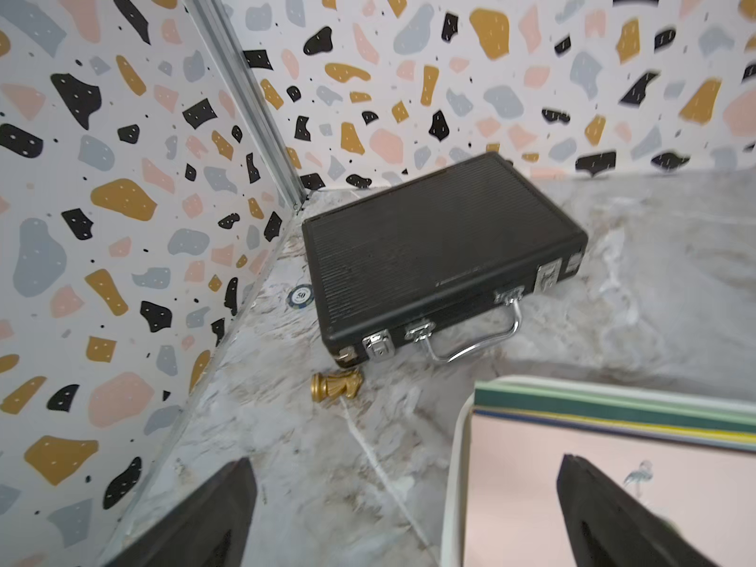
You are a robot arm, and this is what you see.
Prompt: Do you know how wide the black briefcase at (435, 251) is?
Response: 291 millimetres

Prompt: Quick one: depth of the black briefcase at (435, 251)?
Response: 353 millimetres

